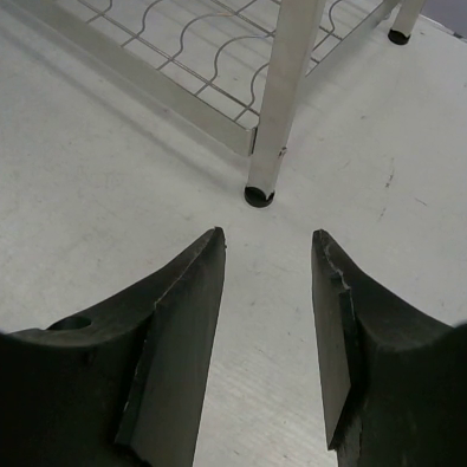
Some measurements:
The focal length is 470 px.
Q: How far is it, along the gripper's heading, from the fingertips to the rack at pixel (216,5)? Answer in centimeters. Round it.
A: 37 cm
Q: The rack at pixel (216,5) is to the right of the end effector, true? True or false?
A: false
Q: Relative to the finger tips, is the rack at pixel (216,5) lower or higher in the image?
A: higher
